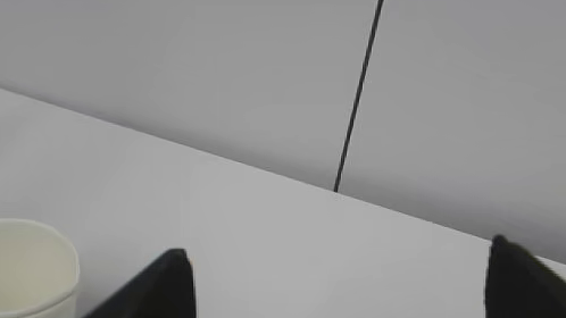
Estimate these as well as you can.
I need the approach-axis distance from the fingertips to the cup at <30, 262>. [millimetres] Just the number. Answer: 174
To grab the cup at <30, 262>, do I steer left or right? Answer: left
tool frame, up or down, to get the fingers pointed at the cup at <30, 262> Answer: down
